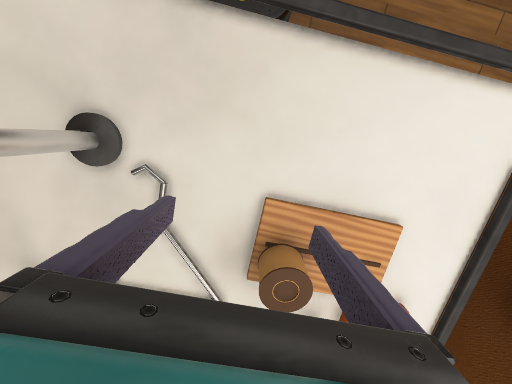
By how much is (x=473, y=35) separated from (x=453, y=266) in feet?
4.422

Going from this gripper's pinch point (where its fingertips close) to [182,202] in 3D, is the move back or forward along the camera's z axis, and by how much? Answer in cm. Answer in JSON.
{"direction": "forward", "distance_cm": 13.0}

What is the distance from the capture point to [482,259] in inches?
14.10

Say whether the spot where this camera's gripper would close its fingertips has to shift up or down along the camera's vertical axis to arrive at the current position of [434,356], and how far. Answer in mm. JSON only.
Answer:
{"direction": "down", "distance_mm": 23}

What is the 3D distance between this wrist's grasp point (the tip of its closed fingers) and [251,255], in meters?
0.169

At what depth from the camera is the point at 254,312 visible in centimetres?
7.1

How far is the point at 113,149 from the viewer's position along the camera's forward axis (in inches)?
12.02

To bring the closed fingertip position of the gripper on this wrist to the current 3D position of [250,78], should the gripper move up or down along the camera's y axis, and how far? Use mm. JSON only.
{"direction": "up", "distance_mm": 181}

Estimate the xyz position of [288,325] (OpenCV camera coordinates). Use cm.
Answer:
(1.0, 4.1, 6.9)

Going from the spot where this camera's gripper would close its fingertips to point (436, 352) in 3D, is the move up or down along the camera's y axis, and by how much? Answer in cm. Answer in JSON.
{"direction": "down", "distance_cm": 2.3}

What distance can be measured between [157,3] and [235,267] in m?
0.378

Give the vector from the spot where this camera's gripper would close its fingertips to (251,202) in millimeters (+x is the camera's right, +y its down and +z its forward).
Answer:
(4, -13, 133)

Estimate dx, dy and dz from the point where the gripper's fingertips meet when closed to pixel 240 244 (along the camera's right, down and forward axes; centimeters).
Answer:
(-1.4, 5.5, 14.9)

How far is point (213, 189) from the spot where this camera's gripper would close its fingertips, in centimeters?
14.1

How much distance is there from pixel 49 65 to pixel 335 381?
42.3 cm

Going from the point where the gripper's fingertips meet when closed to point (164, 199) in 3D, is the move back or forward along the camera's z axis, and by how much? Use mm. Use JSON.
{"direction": "back", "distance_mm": 22}

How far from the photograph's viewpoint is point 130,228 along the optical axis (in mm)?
127

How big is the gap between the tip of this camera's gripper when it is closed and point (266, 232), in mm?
139

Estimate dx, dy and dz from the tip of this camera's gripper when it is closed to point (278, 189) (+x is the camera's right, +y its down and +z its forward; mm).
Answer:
(45, -33, 129)

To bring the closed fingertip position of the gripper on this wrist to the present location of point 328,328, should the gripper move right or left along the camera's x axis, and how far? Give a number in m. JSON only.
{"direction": "right", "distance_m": 0.034}
